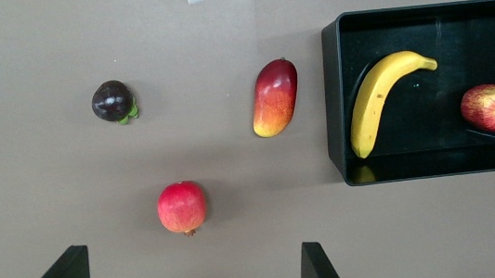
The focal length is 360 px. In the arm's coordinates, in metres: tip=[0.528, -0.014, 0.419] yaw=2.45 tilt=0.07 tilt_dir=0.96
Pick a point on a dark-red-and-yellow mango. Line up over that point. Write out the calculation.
Dark-red-and-yellow mango: at (276, 88)
Where the gripper would land: (212, 113)
Error right in the picture ≈ 0.095 m
Error up in the picture ≈ 0.042 m
Picture right, in the arm's axes = (cos(yaw), sin(yaw)) = (cos(2.45), sin(2.45)) = (-0.770, 0.638)
Picture up, in the arm's axes = (-sin(yaw), cos(yaw)) = (-0.638, -0.770)
Move = error right × picture right + error up × picture up = 0.095 × (-0.770, 0.638) + 0.042 × (-0.638, -0.770) = (-0.100, 0.028) m
Target = tip + move = (0.528, -0.014) + (-0.100, 0.028) = (0.428, 0.014) m
Distance to move = √((-0.100)² + 0.028²) = 0.104 m
Lined up before moving (within 0.02 m)? 0.104 ≥ 0.02, so no
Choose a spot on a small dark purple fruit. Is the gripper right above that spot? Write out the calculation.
Small dark purple fruit: at (112, 102)
Where the gripper would land: (212, 113)
Error right in the picture ≈ -0.143 m
Error up in the picture ≈ 0.028 m
Picture right, in the arm's axes = (cos(yaw), sin(yaw)) = (cos(2.45), sin(2.45)) = (-0.770, 0.638)
Picture up, in the arm's axes = (-sin(yaw), cos(yaw)) = (-0.638, -0.770)
Move = error right × picture right + error up × picture up = -0.143 × (-0.770, 0.638) + 0.028 × (-0.638, -0.770) = (0.092, -0.113) m
Target = tip + move = (0.528, -0.014) + (0.092, -0.113) = (0.620, -0.127) m
Distance to move = √(0.092² + (-0.113)²) = 0.146 m
Lined up (within 0.02 m)? 0.146 ≥ 0.02, so no
